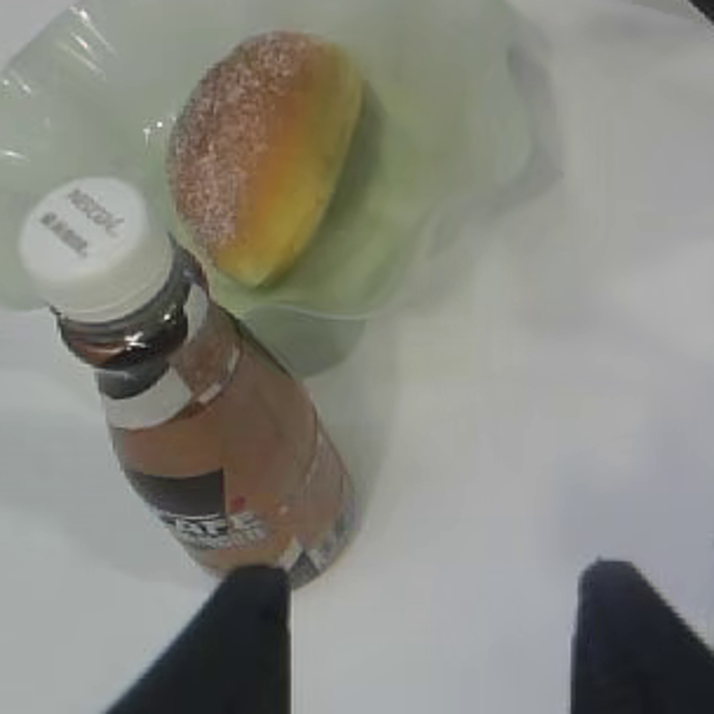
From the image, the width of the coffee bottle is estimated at 5 centimeters.
